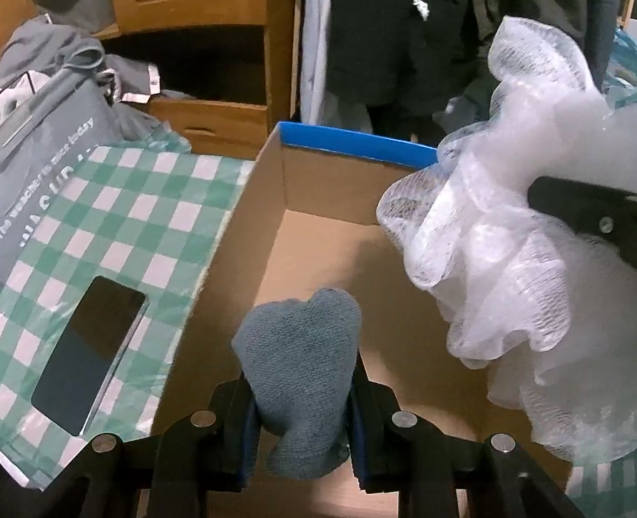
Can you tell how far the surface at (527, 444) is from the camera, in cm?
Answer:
16.3 cm
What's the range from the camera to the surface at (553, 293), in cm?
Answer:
9.0 cm
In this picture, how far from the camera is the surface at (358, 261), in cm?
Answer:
31.9 cm
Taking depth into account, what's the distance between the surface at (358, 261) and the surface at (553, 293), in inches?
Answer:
9.2 in
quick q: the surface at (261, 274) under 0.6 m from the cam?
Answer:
Yep
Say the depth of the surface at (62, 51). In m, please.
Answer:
0.303 m
